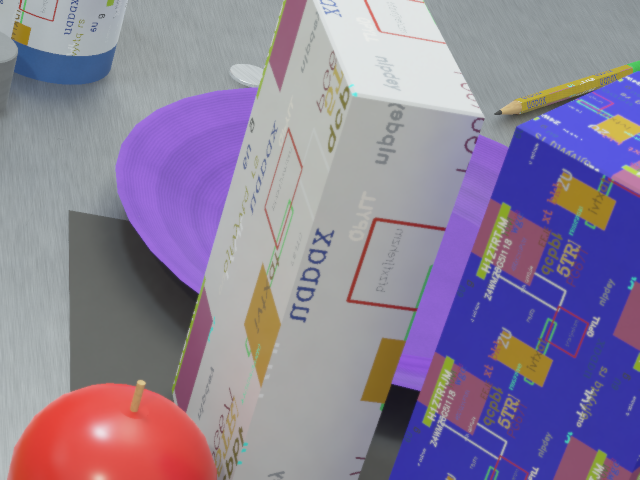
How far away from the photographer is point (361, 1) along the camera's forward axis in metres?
0.62

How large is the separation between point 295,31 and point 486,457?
0.15 m

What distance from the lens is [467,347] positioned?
0.57 meters

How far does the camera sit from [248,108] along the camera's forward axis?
896 millimetres

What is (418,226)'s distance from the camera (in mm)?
586

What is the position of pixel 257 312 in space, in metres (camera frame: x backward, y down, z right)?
(-0.623, 0.023, -0.020)

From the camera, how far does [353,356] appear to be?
1.991ft

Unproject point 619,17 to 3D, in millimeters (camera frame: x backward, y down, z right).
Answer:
(-1184, -133, 179)

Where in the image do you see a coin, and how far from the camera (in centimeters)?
(246, 74), 96.7 centimeters

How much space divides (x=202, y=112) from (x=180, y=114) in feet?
0.04

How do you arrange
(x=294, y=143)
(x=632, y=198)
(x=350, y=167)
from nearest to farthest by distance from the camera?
(x=632, y=198) → (x=350, y=167) → (x=294, y=143)

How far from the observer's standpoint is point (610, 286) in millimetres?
540

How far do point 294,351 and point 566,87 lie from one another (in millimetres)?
481

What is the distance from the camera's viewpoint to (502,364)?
567 millimetres

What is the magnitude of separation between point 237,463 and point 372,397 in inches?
1.86

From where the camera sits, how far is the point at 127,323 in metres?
0.75

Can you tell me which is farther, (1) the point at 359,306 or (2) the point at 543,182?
(1) the point at 359,306

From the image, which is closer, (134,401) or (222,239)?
(134,401)
